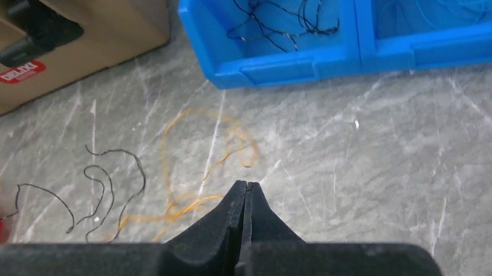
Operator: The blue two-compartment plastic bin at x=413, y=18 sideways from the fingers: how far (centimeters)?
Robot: Right 16.0 centimeters
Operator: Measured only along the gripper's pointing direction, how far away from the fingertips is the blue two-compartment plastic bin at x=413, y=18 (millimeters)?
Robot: 223 millimeters
